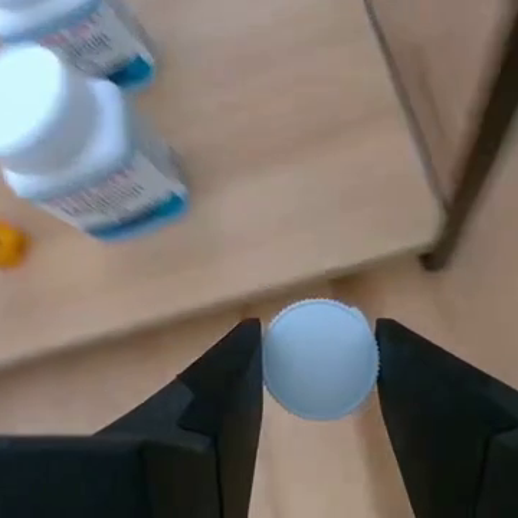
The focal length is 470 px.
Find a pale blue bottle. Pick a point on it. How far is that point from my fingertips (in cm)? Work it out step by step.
Where the fingertips would meet: pixel (317, 344), depth ≈ 11.0 cm
Pale blue bottle: pixel (318, 360), depth ≈ 10.1 cm
Forward = object depth - fingertip depth = 10.1 - 11.0 = -0.9 cm
Right of the fingertips ≈ 0.0 cm
Down from the fingertips ≈ 0.2 cm
Total distance = √(forward² + right² + down²) = √((-0.9)² + 0.0² + 0.2²) = 0.9 cm
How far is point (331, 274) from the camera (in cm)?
19.3
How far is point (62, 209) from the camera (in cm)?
17.3
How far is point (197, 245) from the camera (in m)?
0.209
